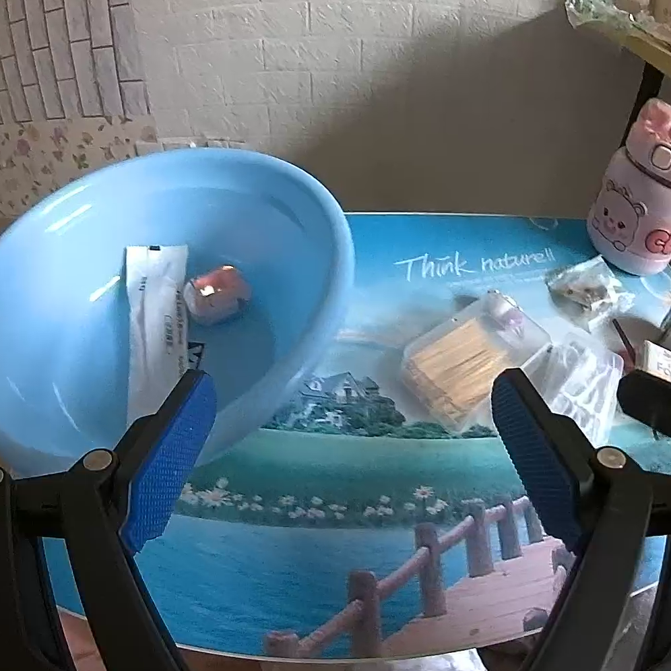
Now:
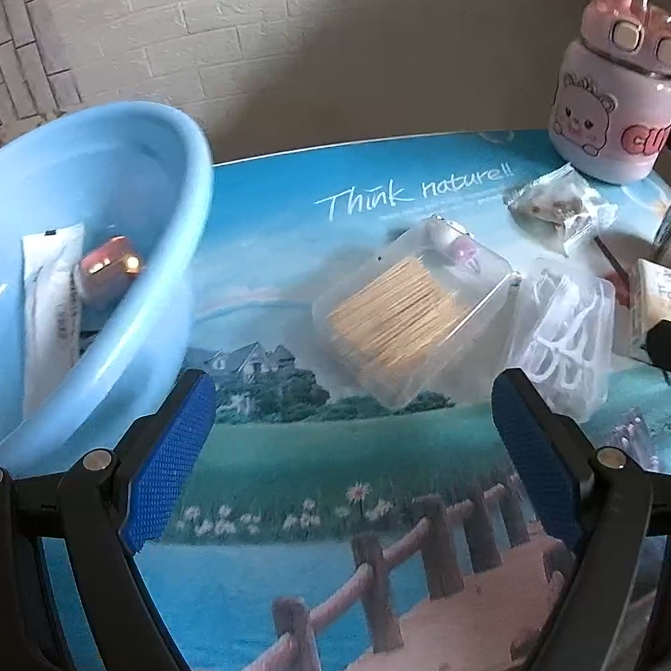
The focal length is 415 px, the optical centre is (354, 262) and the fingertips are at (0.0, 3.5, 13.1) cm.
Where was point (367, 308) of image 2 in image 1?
[440, 356]
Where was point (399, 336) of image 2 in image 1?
[462, 380]
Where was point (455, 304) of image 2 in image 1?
[503, 361]
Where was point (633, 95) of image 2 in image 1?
[661, 204]
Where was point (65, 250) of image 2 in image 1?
[170, 268]
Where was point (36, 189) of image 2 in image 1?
[149, 206]
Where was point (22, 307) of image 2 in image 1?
[122, 309]
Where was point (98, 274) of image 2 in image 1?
[212, 297]
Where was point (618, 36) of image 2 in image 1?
[656, 157]
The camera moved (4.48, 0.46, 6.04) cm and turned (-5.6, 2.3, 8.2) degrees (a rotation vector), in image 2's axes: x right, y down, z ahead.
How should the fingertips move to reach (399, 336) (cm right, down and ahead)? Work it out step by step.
Same point in image 1: (462, 380)
Lens distortion: too large to triangulate
Estimated depth ≈ 19.5 cm
Right of the camera = (x - centre x) × depth / focal length = (399 - 354) × 19.5 / 415 = 2.1 cm
Down from the camera = (y - centre y) × depth / focal length = (336 - 262) × 19.5 / 415 = 3.5 cm
From the fingertips = (right, down, depth) - fingertips = (2.1, 3.5, 19.5) - (0.0, 3.5, 13.1) = (2.1, 0.0, 6.4) cm
Between the fingers? no
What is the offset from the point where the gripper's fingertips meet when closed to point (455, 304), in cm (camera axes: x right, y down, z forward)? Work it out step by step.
Same point in image 1: (503, 361)
Lens distortion: too large to triangulate
Estimated depth ≈ 21.3 cm
Right of the camera = (x - centre x) × depth / focal length = (455 - 354) × 21.3 / 415 = 5.2 cm
Down from the camera = (y - centre y) × depth / focal length = (304 - 262) × 21.3 / 415 = 2.2 cm
From the fingertips = (right, down, depth) - fingertips = (5.2, 2.2, 21.3) - (0.0, 3.5, 13.1) = (5.2, -1.3, 8.2) cm
Between the fingers? no
